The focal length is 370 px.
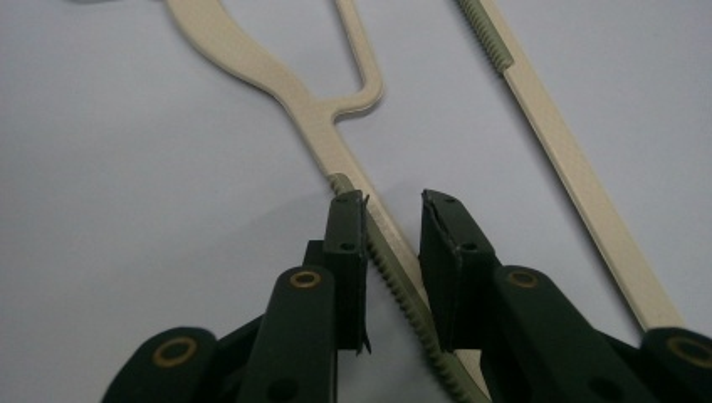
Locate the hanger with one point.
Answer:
(314, 109)

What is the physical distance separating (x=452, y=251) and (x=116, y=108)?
105 millimetres

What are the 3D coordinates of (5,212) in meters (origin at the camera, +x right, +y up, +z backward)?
(-0.089, -0.003, -0.092)

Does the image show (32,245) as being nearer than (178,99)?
Yes

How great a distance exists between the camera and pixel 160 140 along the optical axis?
0.339 ft

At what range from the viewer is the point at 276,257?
9.2 cm

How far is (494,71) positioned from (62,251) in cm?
14.5

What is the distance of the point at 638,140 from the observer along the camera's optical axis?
0.427ft

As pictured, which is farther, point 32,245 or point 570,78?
point 570,78

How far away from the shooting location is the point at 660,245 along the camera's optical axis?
10.8 cm

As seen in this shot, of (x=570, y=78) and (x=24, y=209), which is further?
(x=570, y=78)

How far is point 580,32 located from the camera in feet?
0.510

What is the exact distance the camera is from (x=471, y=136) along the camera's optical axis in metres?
0.117

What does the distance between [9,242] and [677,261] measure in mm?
181

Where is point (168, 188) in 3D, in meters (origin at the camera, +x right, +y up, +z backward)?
(-0.050, 0.003, -0.097)

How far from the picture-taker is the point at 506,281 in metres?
0.070

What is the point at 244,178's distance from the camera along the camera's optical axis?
0.100 meters

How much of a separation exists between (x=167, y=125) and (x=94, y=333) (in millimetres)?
58
